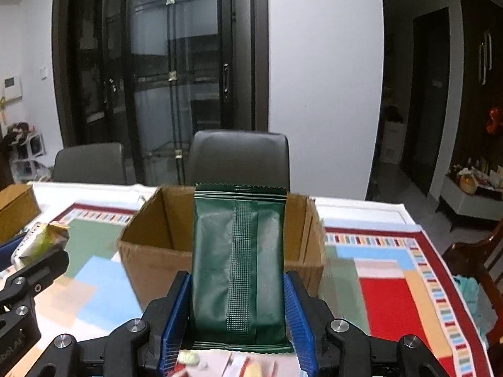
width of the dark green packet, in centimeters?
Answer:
4.2
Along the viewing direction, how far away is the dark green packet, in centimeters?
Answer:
12.8
